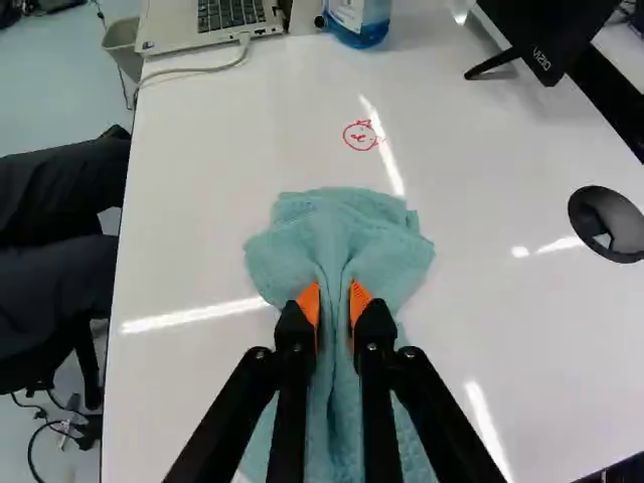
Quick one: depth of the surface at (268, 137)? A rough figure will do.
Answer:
About 29 cm.
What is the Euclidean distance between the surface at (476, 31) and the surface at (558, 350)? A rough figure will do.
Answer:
Close to 46 cm.
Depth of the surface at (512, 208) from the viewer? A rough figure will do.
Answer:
It's 25 cm away.
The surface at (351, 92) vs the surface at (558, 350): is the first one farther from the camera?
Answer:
yes
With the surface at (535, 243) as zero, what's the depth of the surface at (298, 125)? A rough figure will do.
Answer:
by 6 cm
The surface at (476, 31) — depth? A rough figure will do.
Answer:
37 cm or so.
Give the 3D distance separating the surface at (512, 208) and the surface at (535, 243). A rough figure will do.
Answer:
~4 cm
